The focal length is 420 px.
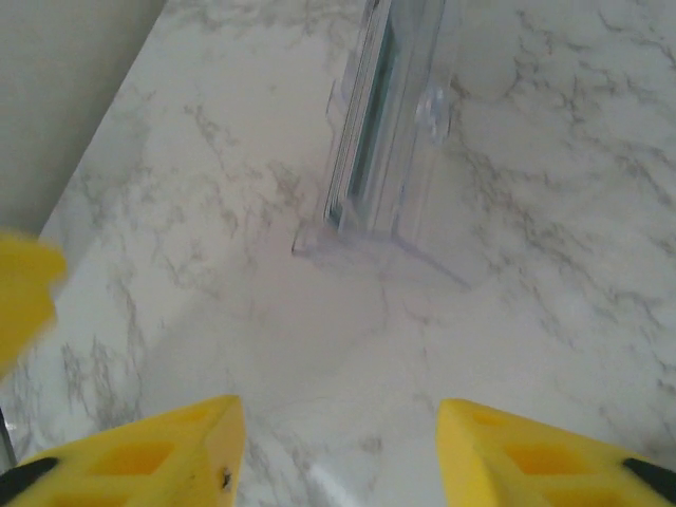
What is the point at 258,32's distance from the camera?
0.356 m

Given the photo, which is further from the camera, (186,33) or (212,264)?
(186,33)

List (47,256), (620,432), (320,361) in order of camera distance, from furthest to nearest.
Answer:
(320,361)
(47,256)
(620,432)

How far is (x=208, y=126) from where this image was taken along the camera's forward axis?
0.362m

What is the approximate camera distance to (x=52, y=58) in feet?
1.526

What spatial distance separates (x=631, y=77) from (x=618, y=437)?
0.162 meters

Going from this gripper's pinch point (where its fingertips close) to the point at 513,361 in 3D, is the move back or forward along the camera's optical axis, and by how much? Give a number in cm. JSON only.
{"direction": "forward", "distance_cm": 9.9}

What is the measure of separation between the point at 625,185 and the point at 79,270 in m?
0.461

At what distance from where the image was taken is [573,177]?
0.197 m

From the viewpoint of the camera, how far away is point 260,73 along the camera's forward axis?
34.1 cm

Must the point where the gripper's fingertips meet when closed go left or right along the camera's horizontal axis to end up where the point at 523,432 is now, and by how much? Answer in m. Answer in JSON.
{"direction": "right", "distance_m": 0.032}

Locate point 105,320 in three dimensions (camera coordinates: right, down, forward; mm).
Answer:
(-212, 58, 376)

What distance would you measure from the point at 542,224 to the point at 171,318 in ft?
0.889

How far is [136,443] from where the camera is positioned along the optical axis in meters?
0.071

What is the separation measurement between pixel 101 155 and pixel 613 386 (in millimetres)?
498

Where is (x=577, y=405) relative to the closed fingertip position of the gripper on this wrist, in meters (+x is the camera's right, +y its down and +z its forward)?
(0.101, 0.027, 0.082)

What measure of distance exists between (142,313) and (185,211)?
0.093 metres

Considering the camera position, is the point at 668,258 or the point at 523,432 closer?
the point at 523,432

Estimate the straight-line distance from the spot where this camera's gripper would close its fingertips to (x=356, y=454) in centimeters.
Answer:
14.7

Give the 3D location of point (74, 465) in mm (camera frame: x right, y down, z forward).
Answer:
(-40, 31, 62)

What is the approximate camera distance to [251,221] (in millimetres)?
306

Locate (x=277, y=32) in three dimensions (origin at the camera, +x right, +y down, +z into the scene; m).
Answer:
(-0.050, -0.186, 0.342)

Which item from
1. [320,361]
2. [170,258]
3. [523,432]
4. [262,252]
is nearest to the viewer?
[523,432]

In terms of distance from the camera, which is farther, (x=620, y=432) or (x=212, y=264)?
(x=212, y=264)

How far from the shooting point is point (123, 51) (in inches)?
19.87

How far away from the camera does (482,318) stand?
205 mm

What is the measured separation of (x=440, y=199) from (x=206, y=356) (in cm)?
19.5
